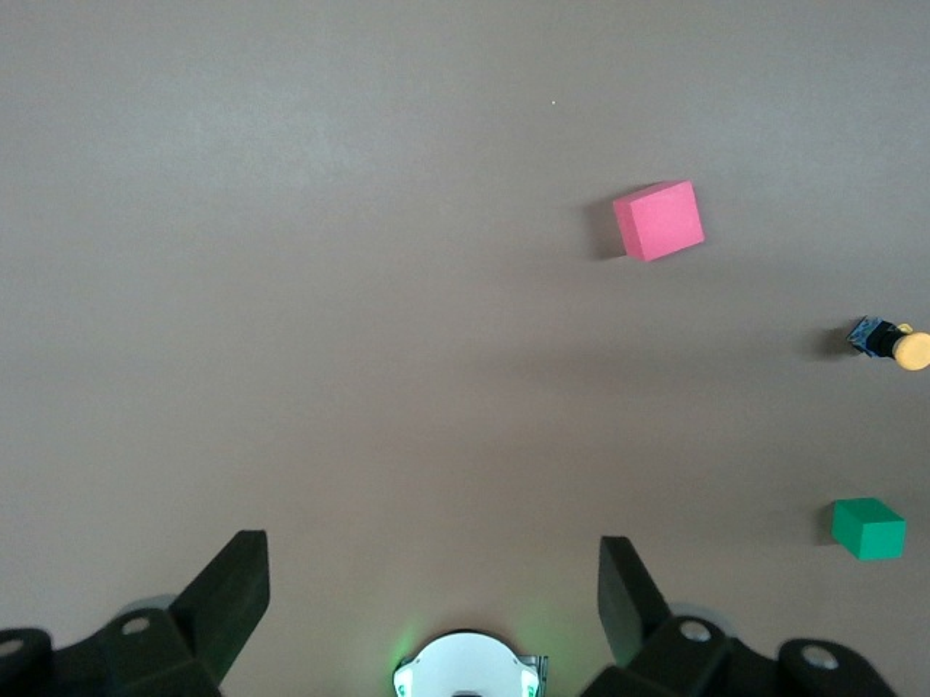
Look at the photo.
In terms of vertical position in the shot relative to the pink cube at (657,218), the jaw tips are further down.
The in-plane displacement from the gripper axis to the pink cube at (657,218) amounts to 19 cm to the right and 16 cm up.
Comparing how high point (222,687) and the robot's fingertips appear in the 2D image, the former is lower.
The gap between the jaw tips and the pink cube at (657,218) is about 45 cm.
